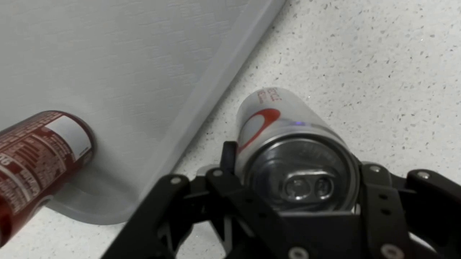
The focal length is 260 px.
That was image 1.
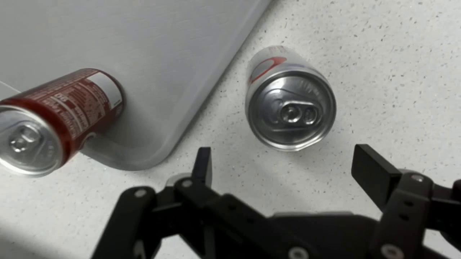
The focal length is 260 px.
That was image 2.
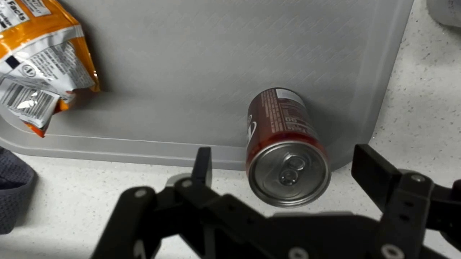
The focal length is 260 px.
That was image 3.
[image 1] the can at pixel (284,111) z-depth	0.149 m
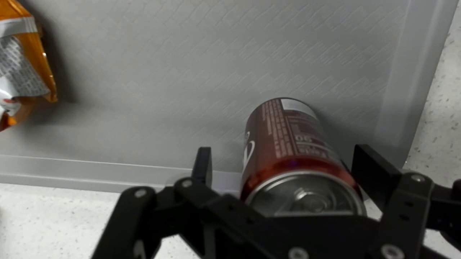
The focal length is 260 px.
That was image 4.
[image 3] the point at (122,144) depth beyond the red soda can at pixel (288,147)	0.125 m
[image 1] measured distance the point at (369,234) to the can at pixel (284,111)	0.084 m
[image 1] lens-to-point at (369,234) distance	0.076 m
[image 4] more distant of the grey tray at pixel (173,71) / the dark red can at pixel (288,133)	The grey tray
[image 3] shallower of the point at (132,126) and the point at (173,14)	The point at (173,14)
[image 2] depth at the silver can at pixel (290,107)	0.160 m
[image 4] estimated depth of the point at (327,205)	0.121 m
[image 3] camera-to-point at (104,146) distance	0.289 m
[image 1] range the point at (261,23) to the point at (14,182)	0.179 m
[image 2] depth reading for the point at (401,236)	0.074 m
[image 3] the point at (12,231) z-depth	0.376 m
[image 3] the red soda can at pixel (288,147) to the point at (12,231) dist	0.430 m
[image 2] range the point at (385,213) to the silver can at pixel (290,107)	0.086 m
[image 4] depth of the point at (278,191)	0.119 m
